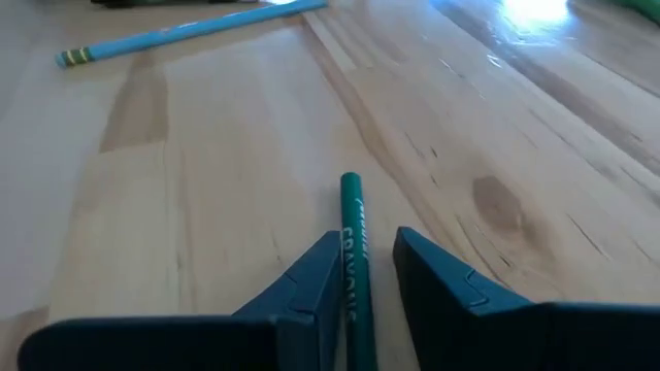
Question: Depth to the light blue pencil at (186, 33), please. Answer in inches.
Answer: 6.8

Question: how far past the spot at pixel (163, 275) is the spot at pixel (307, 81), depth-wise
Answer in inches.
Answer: 2.2

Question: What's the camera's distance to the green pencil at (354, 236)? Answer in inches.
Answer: 3.7

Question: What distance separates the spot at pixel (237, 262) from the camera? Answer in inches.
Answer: 3.8

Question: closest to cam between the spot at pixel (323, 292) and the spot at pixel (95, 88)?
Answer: spot at pixel (323, 292)

